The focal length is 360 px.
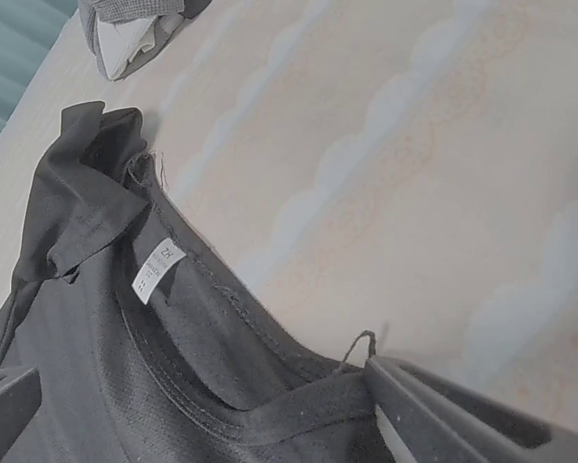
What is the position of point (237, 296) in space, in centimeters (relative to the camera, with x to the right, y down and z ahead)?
(-2.0, 2.6, 14.0)

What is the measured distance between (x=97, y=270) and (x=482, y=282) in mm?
178

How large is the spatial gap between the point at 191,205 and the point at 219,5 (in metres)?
0.166

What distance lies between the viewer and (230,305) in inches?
5.52

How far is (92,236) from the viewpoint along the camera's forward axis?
0.189 meters

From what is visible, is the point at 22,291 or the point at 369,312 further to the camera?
the point at 22,291

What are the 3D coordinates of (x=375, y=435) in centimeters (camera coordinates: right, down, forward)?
(2.7, 5.8, 10.0)

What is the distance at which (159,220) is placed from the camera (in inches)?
7.38

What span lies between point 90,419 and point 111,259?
0.297 feet

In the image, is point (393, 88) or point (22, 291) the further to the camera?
point (22, 291)

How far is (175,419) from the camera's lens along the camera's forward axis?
12.6 cm

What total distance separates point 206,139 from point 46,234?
0.137 m

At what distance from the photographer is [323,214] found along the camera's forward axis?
0.441 feet

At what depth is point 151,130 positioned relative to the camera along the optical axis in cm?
23.2

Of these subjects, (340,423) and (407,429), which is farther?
(340,423)

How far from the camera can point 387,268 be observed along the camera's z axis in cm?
11.5

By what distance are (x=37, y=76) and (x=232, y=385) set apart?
3.867 ft

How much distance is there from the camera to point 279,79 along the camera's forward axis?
0.562ft

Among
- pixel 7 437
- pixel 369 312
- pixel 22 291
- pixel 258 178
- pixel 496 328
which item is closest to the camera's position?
pixel 7 437

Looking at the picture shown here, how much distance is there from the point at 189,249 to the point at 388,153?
0.097 m

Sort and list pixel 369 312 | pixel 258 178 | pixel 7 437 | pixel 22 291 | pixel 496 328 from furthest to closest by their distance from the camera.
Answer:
pixel 22 291
pixel 258 178
pixel 369 312
pixel 496 328
pixel 7 437

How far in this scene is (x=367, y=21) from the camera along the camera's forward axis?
148 millimetres

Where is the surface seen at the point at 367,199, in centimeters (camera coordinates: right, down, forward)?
(2.7, -1.0, 12.6)
